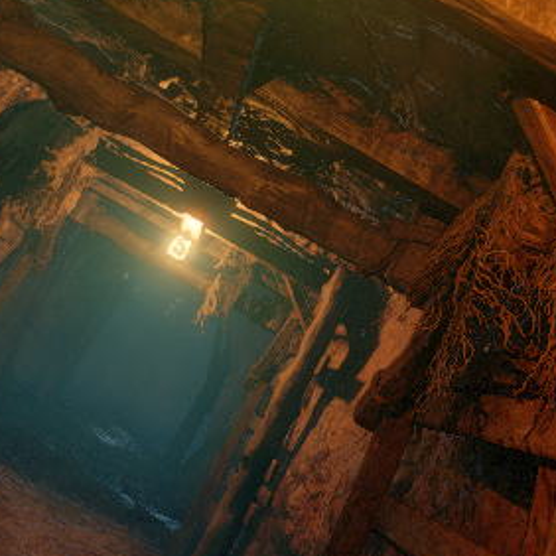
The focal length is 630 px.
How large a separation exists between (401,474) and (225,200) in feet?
13.9

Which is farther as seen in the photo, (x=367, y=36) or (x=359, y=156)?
(x=359, y=156)

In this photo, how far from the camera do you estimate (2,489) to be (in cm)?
896

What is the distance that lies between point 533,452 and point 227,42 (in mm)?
2556

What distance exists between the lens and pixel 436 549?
3.32 metres

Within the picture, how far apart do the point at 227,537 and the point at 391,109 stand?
537 cm

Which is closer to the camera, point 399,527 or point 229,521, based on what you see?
point 399,527

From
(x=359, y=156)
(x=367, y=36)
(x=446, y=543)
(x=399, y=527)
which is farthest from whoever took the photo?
(x=359, y=156)

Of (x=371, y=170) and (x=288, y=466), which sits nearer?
(x=371, y=170)

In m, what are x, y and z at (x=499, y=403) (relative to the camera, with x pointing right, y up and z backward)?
(1.18, -0.64, -3.38)

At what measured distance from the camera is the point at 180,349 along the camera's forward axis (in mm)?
23996

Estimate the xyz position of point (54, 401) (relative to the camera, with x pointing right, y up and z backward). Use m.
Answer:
(-6.54, -3.46, -19.88)

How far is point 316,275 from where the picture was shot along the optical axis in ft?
27.8

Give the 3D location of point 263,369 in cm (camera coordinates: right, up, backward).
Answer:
(-19, -136, -1024)

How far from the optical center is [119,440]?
19.2m

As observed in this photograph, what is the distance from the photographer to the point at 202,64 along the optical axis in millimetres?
4012

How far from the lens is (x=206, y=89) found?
4.05 m

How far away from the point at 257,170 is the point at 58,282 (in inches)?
470

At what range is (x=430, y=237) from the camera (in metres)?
4.37

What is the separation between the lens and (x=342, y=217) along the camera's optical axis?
15.0ft

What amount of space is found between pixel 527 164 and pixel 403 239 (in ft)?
4.14

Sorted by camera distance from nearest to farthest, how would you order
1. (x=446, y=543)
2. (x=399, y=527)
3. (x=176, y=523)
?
(x=446, y=543) < (x=399, y=527) < (x=176, y=523)

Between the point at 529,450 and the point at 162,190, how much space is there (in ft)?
20.4
